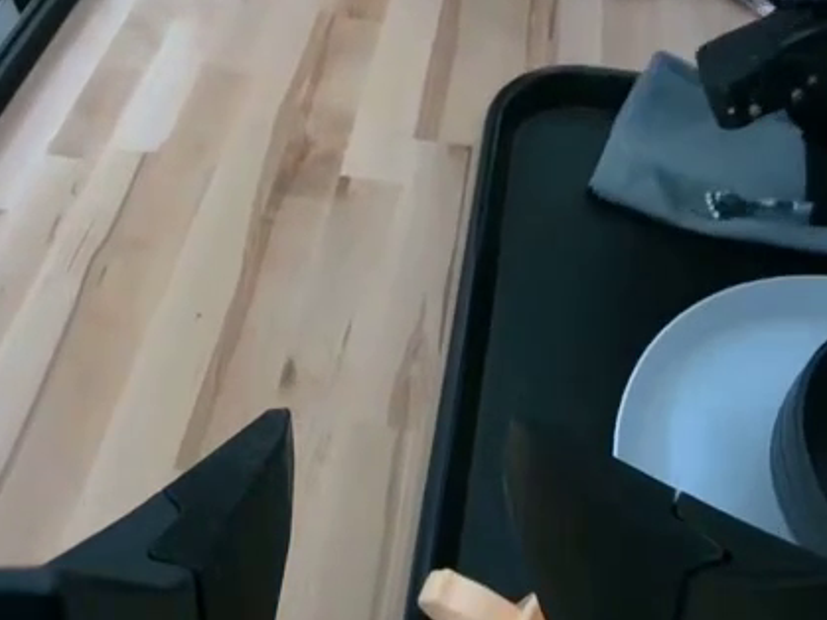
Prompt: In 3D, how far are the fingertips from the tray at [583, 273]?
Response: 12.9 inches.

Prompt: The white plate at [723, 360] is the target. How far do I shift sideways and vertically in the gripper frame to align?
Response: 8.0 inches to the right, 3.3 inches down.

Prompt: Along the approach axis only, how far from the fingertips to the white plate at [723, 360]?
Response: 9.1 inches.

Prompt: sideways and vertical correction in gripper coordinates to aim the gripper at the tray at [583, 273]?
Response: 5.5 inches to the right, 1.9 inches down.

